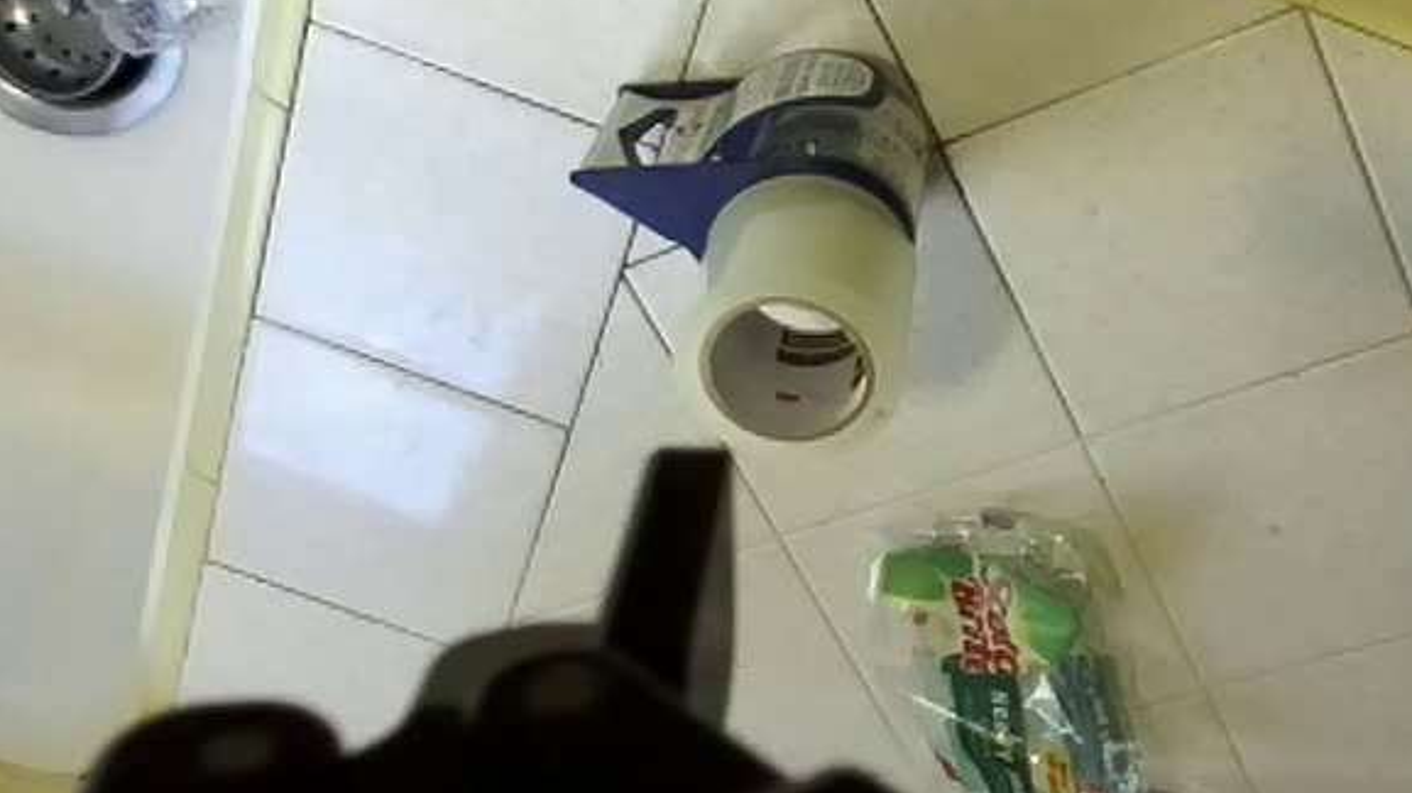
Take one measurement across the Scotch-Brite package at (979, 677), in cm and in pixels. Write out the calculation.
Actual size ≈ 6.9 cm
Edge pixels: (904, 692), (1106, 654)
Apparent size = sqrt((1106 - 904)^2 + (692 - 654)^2) = 206 px
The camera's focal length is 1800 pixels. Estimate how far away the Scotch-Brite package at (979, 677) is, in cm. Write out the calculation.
Depth = focal length * actual size / apparent size = 1800 * 6.9 / 206 = 60.3 cm
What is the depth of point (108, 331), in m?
0.806
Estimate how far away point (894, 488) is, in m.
0.580
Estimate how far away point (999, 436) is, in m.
0.563
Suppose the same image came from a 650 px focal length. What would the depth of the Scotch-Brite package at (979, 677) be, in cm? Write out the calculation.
Depth = focal length * actual size / apparent size = 650 * 6.9 / 206 = 21.8 cm
